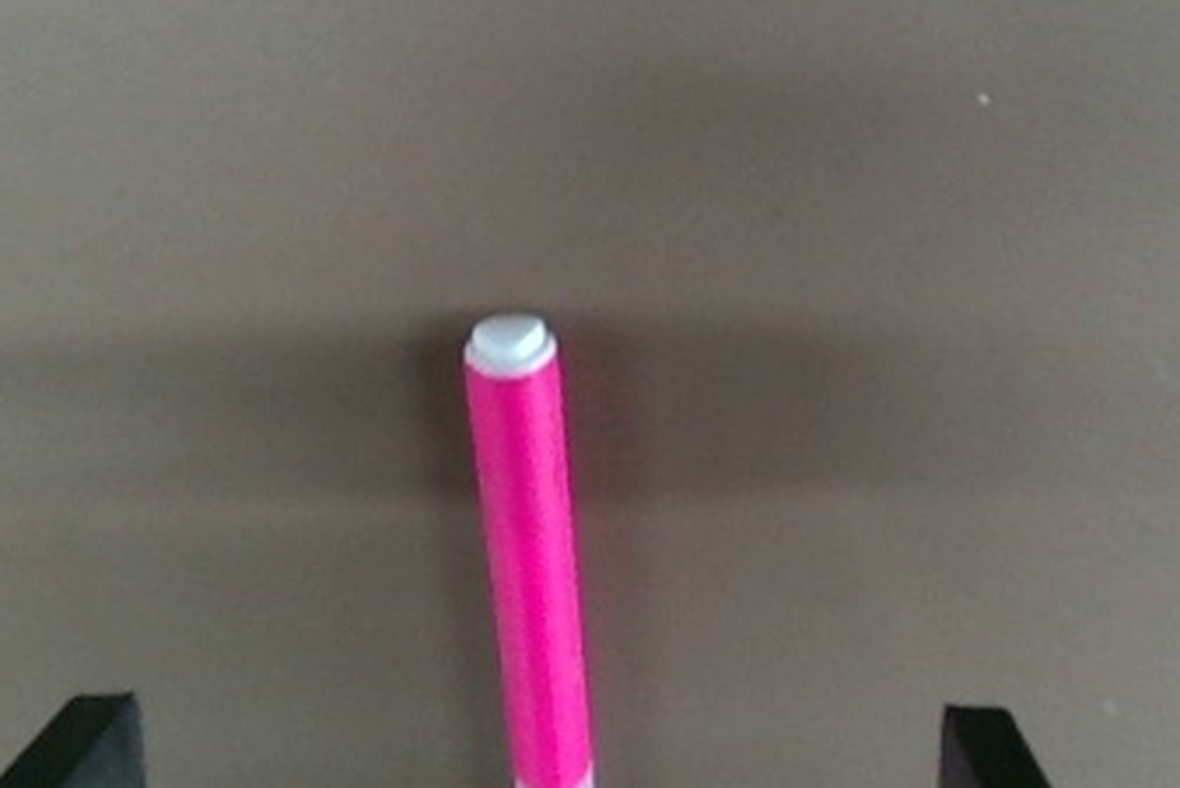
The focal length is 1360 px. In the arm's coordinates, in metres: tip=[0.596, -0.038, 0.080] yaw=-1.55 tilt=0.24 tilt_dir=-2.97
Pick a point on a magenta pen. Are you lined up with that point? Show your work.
Magenta pen: at (512, 376)
Where the gripper would land: (558, 433)
Error right in the image ≈ -0.008 m
Error up in the image ≈ 0.013 m
Image right, in the arm's axes = (cos(yaw), sin(yaw)) = (cos(-1.55), sin(-1.55)) = (0.021, -1.000)
Image up, in the arm's axes = (-sin(yaw), cos(yaw)) = (1.000, 0.021)
Move = error right × image right + error up × image up = -0.008 × (0.021, -1.000) + 0.013 × (1.000, 0.021) = (0.013, 0.008) m
Target = tip + move = (0.596, -0.038) + (0.013, 0.008) = (0.609, -0.030) m
Distance to move = √(0.013² + 0.008²) = 0.015 m
Lined up (within 0.02 m)? 0.015 < 0.02, so yes
